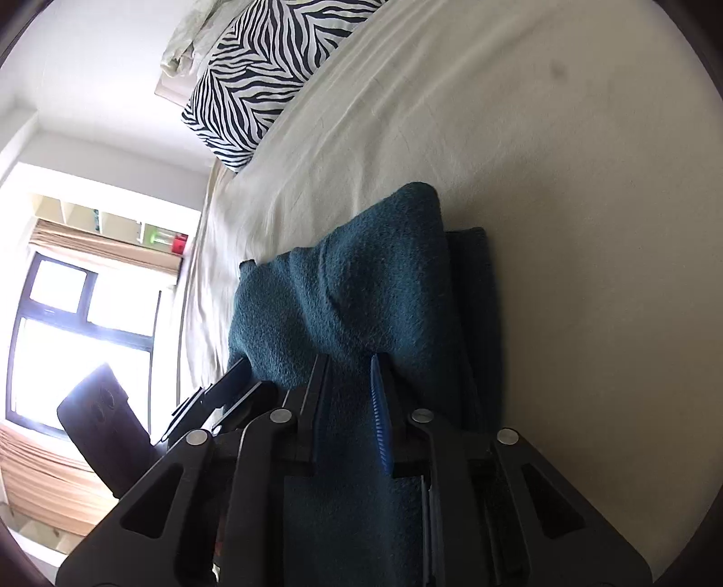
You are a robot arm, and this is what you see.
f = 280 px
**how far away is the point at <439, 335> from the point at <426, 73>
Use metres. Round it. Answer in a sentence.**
Between the point at <426, 73> and the point at <439, 335>, the distance is 0.19 metres.

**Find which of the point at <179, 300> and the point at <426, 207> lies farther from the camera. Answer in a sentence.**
Given the point at <179, 300> and the point at <426, 207>, the farther one from the lens is the point at <179, 300>.

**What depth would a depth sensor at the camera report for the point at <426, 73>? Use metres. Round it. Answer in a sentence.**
Along the camera's viewing axis, the point at <426, 73> is 0.16 metres out.

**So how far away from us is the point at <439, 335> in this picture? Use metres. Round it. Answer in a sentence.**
The point at <439, 335> has a depth from the camera of 0.10 metres.

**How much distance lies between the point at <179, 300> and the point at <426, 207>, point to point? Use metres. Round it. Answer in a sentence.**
The point at <179, 300> and the point at <426, 207> are 2.12 metres apart.

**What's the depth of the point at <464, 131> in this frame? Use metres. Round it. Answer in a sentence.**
The point at <464, 131> lies at roughly 0.13 metres from the camera.

